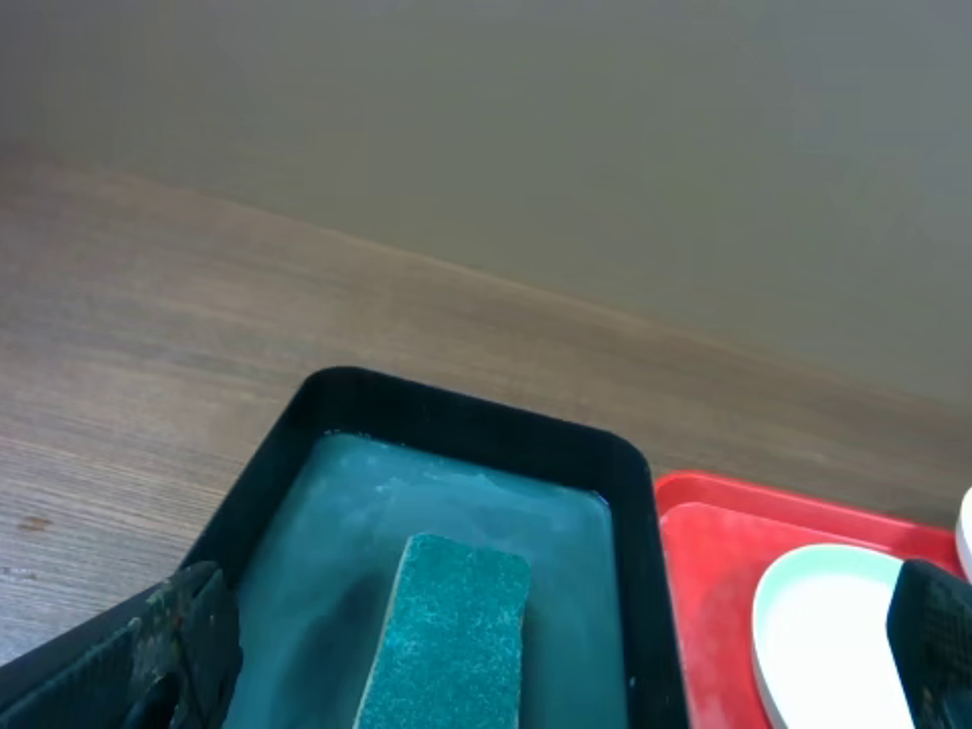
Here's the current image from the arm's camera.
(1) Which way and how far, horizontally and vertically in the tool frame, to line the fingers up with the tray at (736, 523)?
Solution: right 10.3 cm, then down 18.7 cm
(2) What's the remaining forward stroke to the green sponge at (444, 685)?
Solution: 8.4 cm
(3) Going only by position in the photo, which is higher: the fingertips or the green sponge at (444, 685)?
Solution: the fingertips
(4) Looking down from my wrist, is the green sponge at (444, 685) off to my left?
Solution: yep
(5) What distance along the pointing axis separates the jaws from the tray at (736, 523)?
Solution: 24.3 cm
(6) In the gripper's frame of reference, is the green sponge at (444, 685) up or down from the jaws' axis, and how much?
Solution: down 12.7 cm
